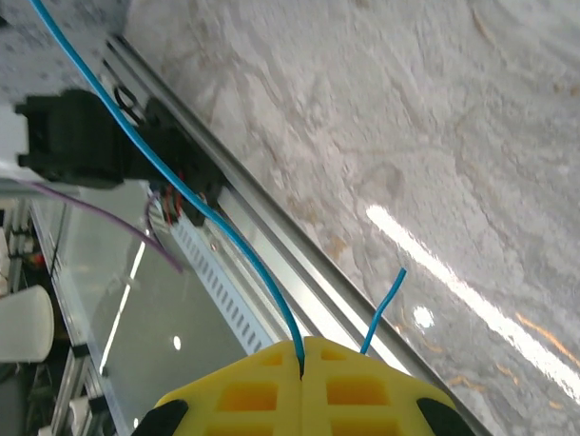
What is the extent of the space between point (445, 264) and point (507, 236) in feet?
0.127

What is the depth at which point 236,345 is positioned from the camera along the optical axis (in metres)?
0.380

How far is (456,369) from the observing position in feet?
0.721

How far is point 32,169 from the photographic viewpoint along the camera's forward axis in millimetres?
328

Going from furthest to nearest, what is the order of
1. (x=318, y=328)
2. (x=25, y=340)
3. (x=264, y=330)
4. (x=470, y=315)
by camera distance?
(x=25, y=340) > (x=264, y=330) > (x=318, y=328) > (x=470, y=315)

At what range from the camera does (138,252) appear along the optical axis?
0.543 m

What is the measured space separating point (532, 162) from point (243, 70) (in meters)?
0.265

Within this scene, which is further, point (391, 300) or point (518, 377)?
point (391, 300)

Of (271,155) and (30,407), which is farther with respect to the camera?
(30,407)

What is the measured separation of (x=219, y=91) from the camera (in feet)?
1.269

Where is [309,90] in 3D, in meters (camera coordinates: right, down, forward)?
(0.016, -0.103, 0.299)

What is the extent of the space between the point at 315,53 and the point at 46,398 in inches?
135.09

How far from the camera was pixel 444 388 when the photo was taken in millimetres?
225

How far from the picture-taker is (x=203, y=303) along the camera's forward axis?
42.3cm

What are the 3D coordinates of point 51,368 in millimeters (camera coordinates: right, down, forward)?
(-1906, 1206, 2982)

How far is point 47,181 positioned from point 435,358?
1.220ft

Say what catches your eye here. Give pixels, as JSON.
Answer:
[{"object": "thin blue cable", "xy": [183, 191]}]

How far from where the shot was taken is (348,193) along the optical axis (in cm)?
27.4
